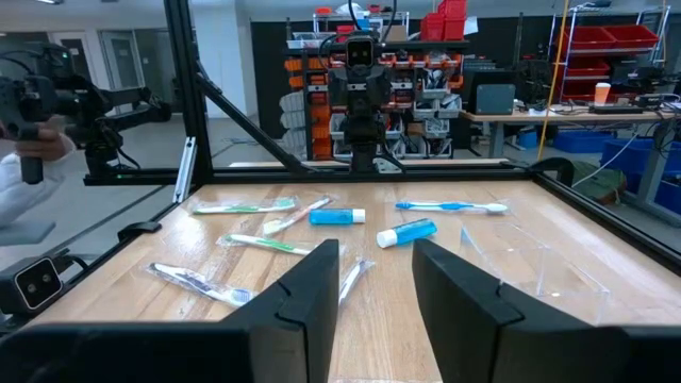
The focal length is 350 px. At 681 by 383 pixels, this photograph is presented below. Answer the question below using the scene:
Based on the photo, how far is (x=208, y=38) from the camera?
199.47 inches

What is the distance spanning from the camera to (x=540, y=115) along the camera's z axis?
2094mm

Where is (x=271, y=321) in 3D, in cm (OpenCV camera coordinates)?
(-1.2, 2.2, 5.7)

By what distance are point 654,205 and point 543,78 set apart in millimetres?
1196

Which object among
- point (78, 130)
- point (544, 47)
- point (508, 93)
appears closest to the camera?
point (78, 130)

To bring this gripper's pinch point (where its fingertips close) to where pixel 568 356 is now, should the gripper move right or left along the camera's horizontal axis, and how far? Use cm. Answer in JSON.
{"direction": "right", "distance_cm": 1.8}

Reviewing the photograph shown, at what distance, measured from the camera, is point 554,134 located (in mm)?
3492

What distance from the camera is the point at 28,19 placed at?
4.253 meters

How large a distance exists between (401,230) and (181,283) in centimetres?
29.6

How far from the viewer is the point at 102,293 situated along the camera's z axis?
39.9 cm

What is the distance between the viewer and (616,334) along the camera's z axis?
0.036m

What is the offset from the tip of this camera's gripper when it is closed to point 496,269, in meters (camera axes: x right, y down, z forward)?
(0.183, 0.078, 0.320)

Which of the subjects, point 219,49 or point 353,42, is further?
point 219,49

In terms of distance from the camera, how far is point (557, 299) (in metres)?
0.372

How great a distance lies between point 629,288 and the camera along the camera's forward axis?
0.385 metres

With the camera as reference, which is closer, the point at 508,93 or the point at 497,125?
the point at 508,93

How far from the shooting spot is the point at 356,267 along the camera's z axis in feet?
1.421

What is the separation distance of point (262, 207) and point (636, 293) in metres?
0.545

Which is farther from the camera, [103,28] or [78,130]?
[103,28]

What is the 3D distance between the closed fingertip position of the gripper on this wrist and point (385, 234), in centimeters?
37.8

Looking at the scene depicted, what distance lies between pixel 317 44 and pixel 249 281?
249.4 cm

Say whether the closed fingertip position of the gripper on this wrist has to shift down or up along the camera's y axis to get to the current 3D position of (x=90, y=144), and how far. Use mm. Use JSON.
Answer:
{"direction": "up", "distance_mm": 125}

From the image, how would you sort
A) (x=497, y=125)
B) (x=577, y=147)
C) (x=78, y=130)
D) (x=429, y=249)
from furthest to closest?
(x=577, y=147)
(x=497, y=125)
(x=78, y=130)
(x=429, y=249)

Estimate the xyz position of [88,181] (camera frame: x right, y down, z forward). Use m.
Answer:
(-0.581, -0.026, 0.779)

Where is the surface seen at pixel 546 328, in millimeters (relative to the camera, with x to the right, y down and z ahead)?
(33, 22, 55)

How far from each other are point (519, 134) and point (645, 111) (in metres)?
1.471

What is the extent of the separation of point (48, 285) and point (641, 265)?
706 millimetres
